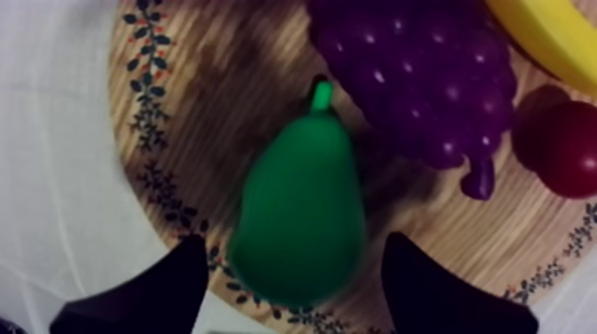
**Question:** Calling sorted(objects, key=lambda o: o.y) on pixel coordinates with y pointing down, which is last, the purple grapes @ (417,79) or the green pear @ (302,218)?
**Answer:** the green pear

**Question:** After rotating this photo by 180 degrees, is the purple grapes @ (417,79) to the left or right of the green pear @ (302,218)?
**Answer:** left

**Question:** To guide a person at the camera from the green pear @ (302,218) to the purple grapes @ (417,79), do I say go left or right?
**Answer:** right

